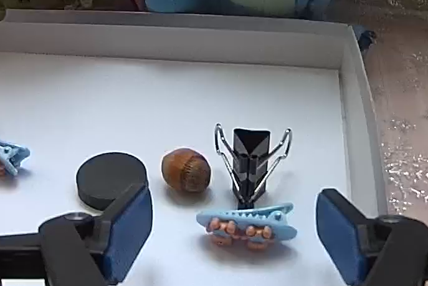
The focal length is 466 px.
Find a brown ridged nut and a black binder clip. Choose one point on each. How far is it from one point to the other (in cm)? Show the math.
Brown ridged nut: pixel (185, 168), depth: about 20.0 cm
Black binder clip: pixel (252, 163), depth: about 18.4 cm
Difference across the image: about 2.9 cm
Depth difference = 20.0 - 18.4 = 1.6 cm
Total distance = sqrt(difference across the image^2 + depth difference^2) = sqrt(2.9^2 + 1.6^2) = 3.3 cm
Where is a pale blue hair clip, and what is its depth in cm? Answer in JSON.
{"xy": [248, 224], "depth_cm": 17.3}
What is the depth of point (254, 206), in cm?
20.0
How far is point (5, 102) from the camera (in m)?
0.27
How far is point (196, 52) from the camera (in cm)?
30.7
